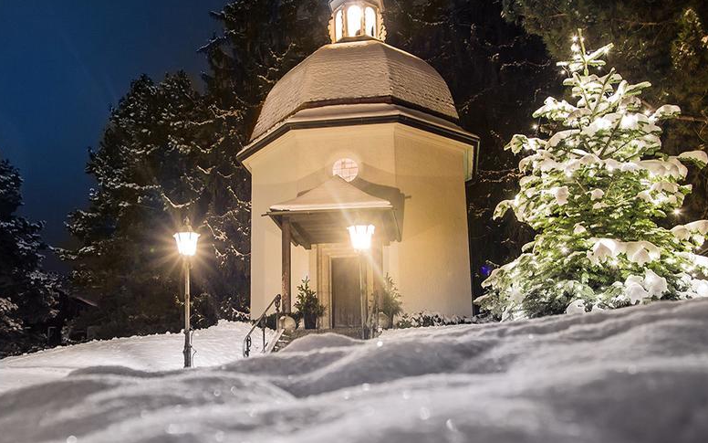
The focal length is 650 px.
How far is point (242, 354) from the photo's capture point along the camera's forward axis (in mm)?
15414

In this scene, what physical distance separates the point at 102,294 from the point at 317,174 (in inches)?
713

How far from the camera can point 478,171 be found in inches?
992

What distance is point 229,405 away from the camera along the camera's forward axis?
1681 mm

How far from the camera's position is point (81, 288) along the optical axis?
1227 inches

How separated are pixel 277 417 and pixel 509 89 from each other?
27.5 meters

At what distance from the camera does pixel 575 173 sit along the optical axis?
8.75 meters

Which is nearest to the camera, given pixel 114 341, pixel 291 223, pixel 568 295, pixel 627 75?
pixel 568 295

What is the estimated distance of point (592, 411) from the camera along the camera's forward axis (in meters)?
1.33

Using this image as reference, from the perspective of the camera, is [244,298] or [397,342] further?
[244,298]

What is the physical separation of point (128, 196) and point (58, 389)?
99.9 feet

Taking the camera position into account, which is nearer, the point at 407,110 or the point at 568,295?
the point at 568,295

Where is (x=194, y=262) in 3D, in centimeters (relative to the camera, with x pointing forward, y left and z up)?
(2867, 717, -183)

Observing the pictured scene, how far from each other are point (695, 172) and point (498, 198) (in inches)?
474

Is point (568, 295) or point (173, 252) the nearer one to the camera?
point (568, 295)

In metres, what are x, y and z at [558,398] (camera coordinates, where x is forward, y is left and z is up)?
(1.40, -0.41, -0.36)

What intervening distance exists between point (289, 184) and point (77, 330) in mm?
18868

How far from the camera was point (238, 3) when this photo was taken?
3097cm

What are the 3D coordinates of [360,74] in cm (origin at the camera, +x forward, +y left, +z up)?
(1911, -18, 440)

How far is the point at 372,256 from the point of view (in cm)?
1595

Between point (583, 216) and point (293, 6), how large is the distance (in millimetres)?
25287

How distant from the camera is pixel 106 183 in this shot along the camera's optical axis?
31802mm

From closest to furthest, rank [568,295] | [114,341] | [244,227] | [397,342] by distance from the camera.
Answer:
[397,342] → [568,295] → [114,341] → [244,227]
